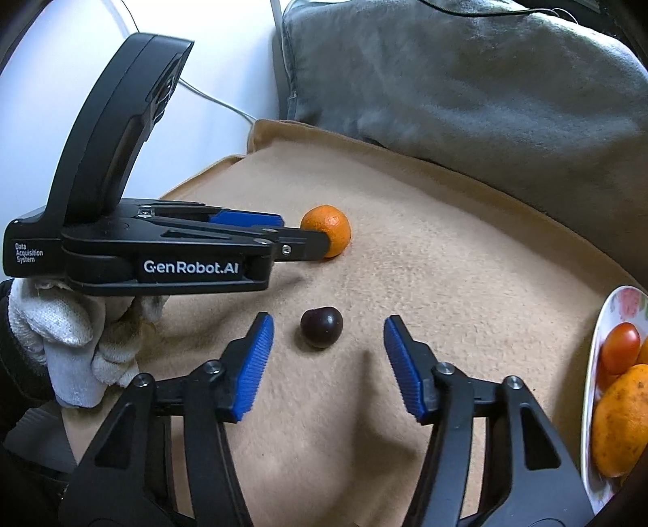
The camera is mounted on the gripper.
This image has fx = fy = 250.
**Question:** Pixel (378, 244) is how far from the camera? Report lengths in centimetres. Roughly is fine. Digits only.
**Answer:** 18

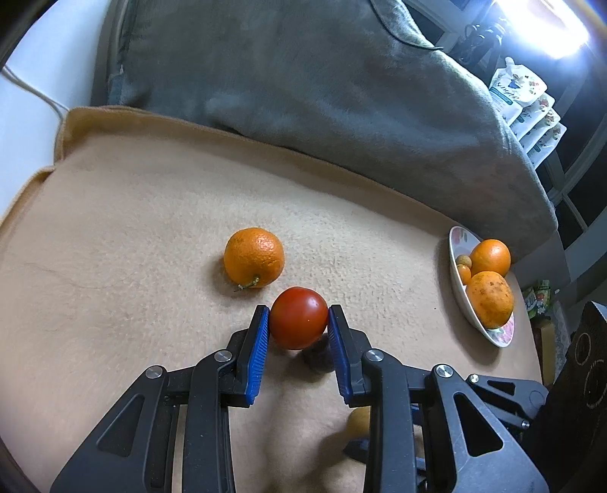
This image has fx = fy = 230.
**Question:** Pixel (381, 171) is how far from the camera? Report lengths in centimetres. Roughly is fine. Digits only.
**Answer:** 23

